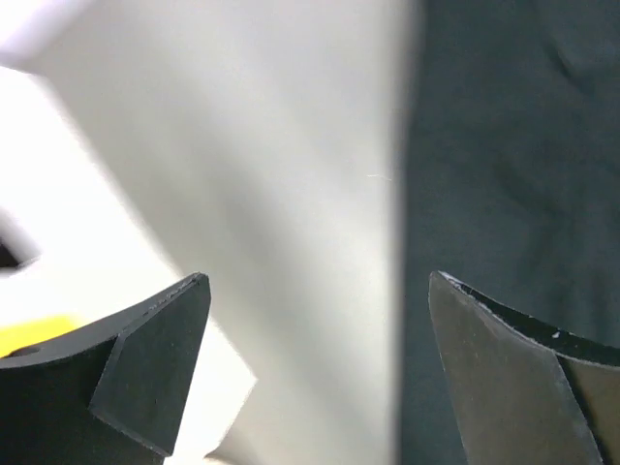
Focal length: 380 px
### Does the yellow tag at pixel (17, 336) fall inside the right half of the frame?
No

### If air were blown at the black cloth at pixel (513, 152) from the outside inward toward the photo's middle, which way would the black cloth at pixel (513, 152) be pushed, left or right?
Left

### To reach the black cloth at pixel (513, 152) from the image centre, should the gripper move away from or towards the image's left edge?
Away from

